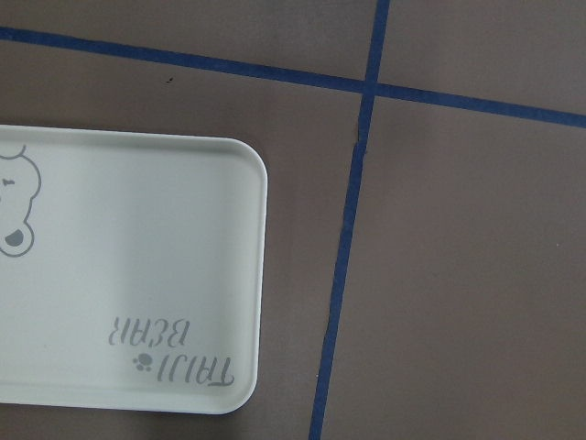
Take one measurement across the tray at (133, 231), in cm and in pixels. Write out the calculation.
Real size ≈ 22.7 cm
Opposite edges: (119, 408), (135, 133)
Apparent size = sqrt((135 - 119)^2 + (408 - 133)^2) = 275 px
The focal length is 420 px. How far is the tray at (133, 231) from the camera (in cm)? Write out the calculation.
Depth = focal length * real size / apparent size = 420 * 22.7 / 275 = 34.7 cm
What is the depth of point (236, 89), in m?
0.34
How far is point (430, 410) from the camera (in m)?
0.36
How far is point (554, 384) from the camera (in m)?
0.36
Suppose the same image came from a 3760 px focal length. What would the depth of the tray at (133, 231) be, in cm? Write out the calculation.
Depth = focal length * real size / apparent size = 3760 * 22.7 / 275 = 310.4 cm
